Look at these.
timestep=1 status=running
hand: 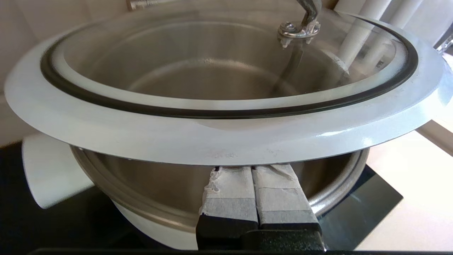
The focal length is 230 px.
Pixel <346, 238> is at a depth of 11.3in.
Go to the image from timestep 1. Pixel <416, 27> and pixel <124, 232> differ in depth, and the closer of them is pixel <124, 232>.
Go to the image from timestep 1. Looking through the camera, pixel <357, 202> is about 12.6in away.
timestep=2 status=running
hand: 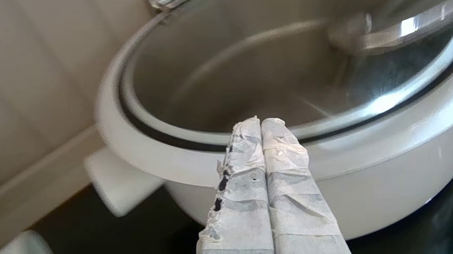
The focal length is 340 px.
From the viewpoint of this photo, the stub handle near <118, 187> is 11.1in away.
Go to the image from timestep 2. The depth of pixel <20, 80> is 16.2in.
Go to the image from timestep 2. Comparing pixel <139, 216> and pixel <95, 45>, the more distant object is pixel <95, 45>.
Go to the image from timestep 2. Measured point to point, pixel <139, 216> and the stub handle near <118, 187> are 4.2in apart.
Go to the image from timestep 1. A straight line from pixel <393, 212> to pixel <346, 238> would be 3.9in long.
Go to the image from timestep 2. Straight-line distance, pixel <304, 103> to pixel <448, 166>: 6.8in.
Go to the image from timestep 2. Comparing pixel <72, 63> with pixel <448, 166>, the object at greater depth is pixel <72, 63>.
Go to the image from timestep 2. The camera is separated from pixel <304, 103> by 15.7in.
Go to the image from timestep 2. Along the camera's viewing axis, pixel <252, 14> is 17.3in out.
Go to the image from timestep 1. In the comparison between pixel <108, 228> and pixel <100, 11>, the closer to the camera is pixel <108, 228>.
